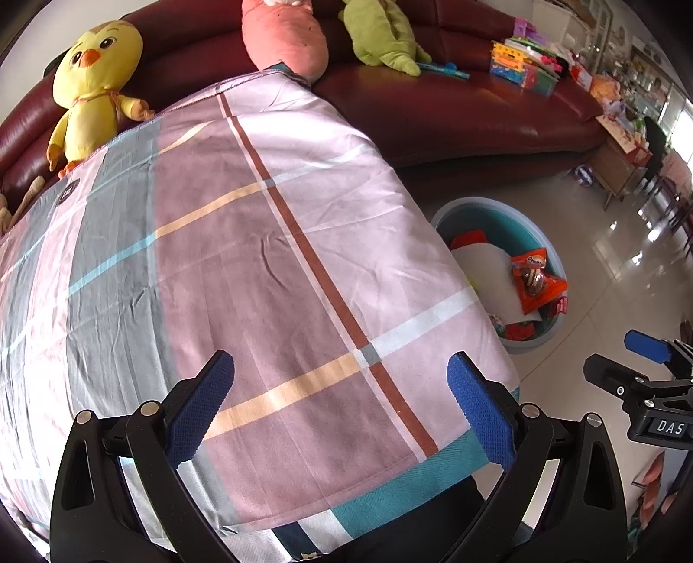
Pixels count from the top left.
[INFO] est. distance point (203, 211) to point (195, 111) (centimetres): 32.0
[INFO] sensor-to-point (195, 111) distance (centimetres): 38.9
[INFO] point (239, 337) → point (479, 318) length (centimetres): 19.3
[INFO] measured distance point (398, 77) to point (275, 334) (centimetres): 78.8
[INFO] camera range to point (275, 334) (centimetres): 19.2
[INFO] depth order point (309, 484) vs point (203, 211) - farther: point (203, 211)
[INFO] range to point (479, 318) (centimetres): 19.7
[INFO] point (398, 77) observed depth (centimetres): 59.8
